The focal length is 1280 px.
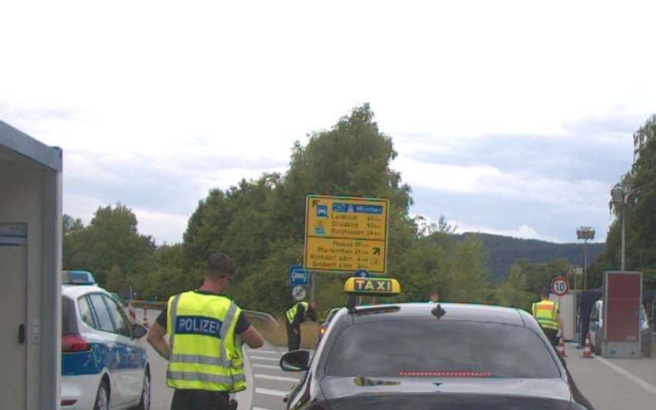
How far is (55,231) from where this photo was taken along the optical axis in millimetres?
12170

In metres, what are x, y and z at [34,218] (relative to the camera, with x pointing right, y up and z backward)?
(-2.69, -0.14, -12.31)

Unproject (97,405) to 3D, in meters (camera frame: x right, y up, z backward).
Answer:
(-2.42, -2.03, -13.83)

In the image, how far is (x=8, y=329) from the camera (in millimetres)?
12299

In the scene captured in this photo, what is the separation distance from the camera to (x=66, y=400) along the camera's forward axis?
1326 centimetres

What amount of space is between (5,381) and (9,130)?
2854mm

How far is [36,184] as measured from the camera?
12.3 metres

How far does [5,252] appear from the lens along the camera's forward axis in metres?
12.3

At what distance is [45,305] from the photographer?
40.1 ft

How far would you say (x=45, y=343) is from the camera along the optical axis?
12189mm

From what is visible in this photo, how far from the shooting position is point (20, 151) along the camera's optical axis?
10.7 meters

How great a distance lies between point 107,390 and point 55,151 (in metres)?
3.25

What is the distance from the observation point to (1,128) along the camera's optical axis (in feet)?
33.2

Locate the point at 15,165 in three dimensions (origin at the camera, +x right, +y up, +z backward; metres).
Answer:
(-2.86, 0.33, -12.34)
